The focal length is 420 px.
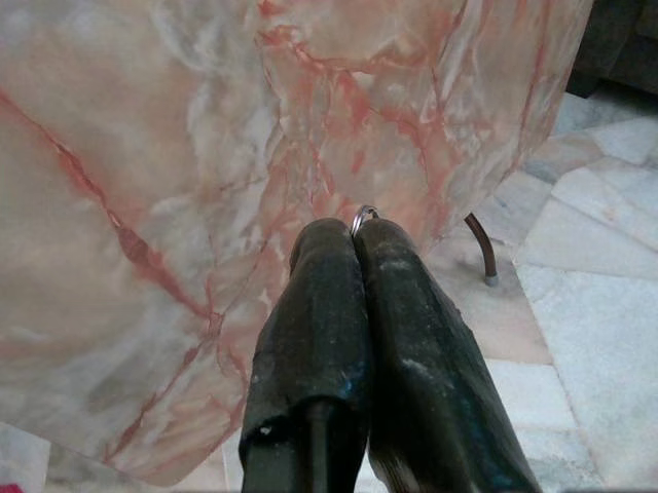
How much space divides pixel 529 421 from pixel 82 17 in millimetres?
828

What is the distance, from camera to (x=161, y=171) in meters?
0.28

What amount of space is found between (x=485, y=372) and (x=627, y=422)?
0.87 m

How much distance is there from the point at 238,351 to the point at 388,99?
302 millimetres

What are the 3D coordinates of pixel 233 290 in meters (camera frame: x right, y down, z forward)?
(-0.086, 0.044, 0.388)

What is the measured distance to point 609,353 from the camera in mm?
788

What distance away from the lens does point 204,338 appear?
1.293ft

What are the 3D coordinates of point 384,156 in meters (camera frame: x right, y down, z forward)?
(0.062, -0.093, 0.448)

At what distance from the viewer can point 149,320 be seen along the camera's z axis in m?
0.34

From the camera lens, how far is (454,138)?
53.9 centimetres

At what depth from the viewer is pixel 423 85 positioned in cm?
43.2

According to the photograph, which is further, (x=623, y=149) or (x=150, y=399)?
(x=623, y=149)

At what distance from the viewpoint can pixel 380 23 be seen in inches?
13.66

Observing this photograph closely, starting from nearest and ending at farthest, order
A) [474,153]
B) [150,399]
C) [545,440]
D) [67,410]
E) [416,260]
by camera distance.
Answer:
[416,260], [67,410], [150,399], [474,153], [545,440]

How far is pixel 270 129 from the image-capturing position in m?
0.32

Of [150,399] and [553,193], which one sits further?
[553,193]

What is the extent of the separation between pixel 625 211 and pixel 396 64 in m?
0.88

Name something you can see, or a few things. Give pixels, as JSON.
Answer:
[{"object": "small metal key ring", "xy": [365, 214]}]
